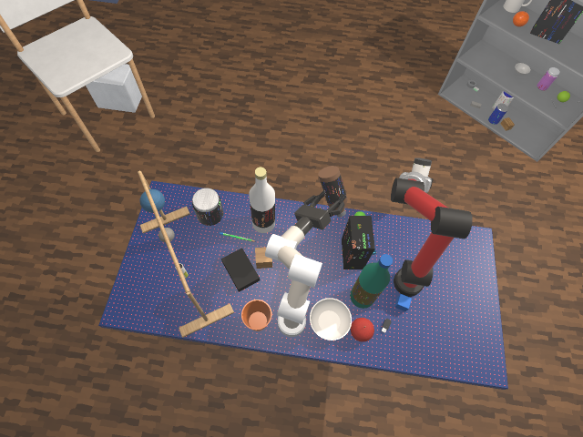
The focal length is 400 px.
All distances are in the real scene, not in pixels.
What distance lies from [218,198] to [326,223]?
0.36 metres

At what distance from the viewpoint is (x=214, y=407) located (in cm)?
170.3

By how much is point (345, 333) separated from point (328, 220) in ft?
1.07

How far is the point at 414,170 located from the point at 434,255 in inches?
14.48

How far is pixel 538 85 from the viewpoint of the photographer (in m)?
2.23

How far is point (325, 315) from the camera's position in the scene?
118.0 cm

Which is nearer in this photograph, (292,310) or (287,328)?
(292,310)

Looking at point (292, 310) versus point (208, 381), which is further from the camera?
point (208, 381)

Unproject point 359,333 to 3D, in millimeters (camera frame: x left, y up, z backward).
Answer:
(-189, -322, -1107)

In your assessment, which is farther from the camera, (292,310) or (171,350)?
(171,350)

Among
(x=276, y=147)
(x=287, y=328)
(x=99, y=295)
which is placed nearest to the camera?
(x=287, y=328)

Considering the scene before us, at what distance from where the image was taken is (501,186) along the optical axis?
2279 millimetres

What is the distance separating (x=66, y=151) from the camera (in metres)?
2.29

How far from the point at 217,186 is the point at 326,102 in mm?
906

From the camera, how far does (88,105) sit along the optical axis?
8.053ft

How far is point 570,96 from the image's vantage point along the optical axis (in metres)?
2.22

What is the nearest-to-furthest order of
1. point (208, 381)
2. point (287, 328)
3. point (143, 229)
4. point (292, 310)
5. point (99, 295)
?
point (292, 310)
point (287, 328)
point (143, 229)
point (208, 381)
point (99, 295)

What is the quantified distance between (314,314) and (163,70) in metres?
2.12

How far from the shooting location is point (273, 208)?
1.20 metres

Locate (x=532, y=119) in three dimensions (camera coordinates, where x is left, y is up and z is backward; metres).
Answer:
(-1.520, 0.624, -2.503)

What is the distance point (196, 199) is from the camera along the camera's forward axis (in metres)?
1.23

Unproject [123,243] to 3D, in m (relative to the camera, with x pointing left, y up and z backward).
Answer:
(0.863, -0.129, -2.038)

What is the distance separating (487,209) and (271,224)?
4.867 feet
